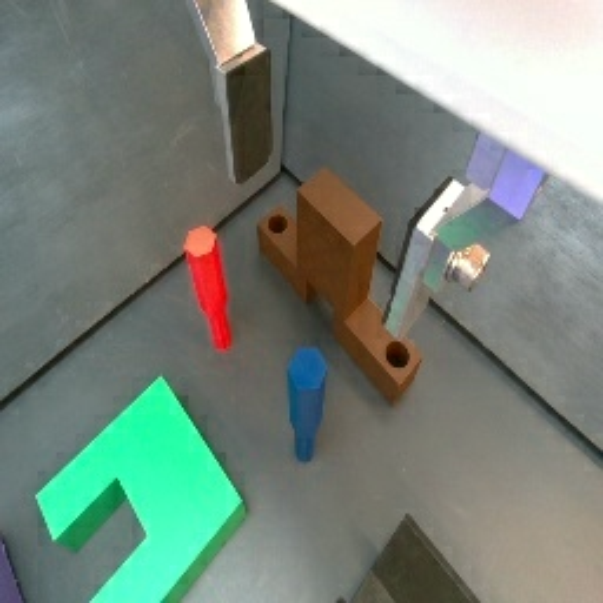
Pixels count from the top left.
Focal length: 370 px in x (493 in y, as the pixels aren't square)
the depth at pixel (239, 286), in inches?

14.3 in from the camera.

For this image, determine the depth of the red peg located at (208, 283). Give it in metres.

About 0.268 m from the camera.

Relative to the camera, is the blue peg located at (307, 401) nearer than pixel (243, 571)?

yes

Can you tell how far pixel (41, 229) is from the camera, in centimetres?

Pixel (41, 229) sits about 31.0 cm away.

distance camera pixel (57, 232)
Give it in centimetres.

I'd say 31.6 cm.

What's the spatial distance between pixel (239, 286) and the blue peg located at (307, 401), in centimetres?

Just about 17.1 cm.

